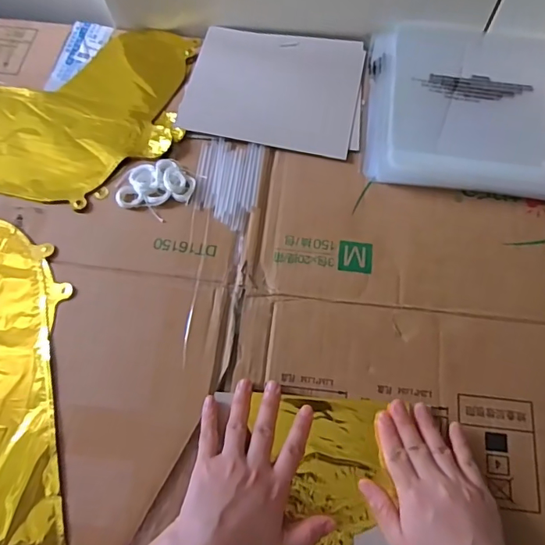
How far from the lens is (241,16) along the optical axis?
0.624 meters

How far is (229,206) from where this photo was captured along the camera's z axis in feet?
1.694

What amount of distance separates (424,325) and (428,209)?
129mm

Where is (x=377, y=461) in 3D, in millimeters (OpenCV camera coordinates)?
(91, 164, 429)

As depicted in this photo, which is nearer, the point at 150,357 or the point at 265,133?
the point at 150,357

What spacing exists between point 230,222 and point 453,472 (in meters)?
0.307

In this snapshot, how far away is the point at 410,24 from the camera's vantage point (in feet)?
1.933

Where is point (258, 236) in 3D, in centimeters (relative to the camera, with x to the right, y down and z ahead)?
(-1.4, -3.7, 50.7)

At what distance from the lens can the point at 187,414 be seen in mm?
437

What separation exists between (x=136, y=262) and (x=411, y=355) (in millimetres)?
283

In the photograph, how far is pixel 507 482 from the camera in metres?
0.418

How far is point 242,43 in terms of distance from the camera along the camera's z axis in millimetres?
606

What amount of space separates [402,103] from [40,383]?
471mm

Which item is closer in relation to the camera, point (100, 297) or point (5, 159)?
point (100, 297)

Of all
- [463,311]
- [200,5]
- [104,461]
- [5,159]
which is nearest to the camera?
[104,461]

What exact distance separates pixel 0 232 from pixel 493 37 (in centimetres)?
60.7

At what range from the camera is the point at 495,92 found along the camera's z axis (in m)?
0.561

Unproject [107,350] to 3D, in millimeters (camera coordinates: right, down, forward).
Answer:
(-153, 73, 457)

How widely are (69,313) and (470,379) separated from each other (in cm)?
38.3

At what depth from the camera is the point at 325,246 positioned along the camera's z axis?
50.2 cm

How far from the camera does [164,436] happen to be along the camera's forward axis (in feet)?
1.414

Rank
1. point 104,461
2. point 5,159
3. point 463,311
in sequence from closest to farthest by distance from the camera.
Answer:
point 104,461 → point 463,311 → point 5,159

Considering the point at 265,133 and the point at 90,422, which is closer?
the point at 90,422
